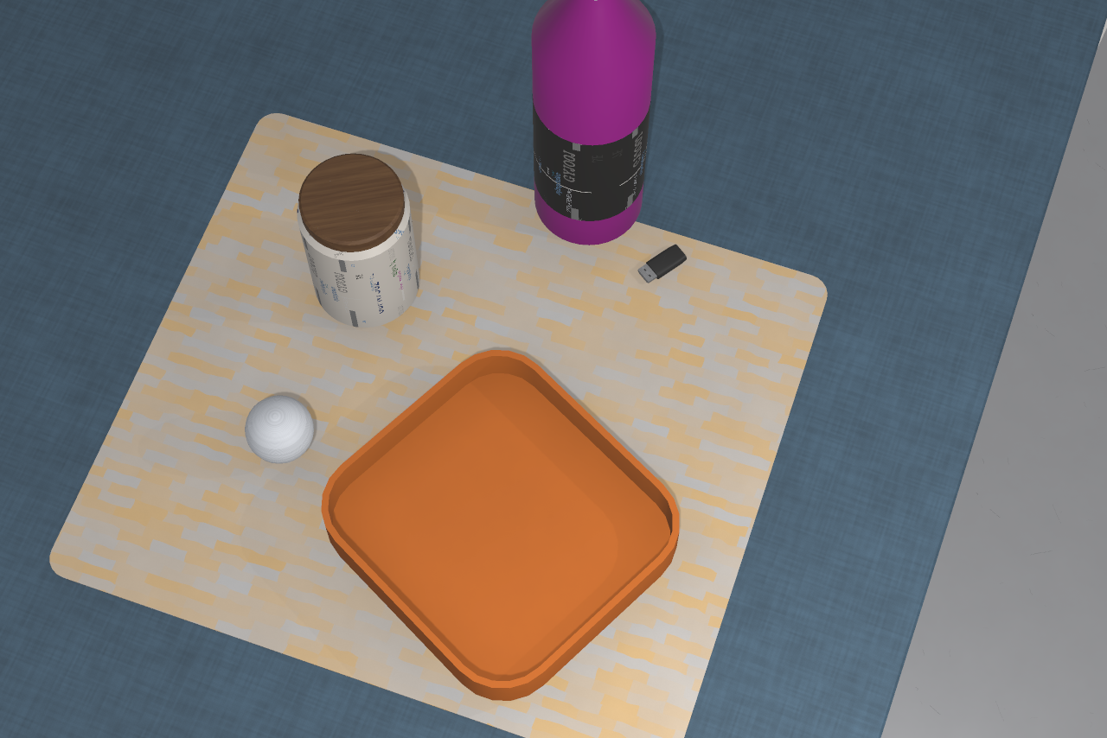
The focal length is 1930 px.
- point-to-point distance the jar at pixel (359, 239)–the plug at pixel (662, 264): 1 foot
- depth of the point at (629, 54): 4 feet
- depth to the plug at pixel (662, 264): 5 feet
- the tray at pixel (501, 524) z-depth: 5 feet
